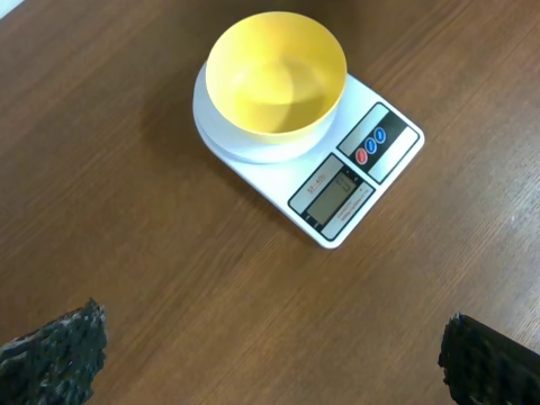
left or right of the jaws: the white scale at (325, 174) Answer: right
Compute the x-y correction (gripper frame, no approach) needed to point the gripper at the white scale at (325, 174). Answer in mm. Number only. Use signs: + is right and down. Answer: 44, 57
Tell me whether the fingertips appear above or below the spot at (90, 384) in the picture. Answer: above
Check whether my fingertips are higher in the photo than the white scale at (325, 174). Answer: no
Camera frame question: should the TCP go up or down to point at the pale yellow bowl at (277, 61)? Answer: up
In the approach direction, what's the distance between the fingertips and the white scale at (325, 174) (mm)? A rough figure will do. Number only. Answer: 254
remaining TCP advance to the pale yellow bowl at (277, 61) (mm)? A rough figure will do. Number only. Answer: 311
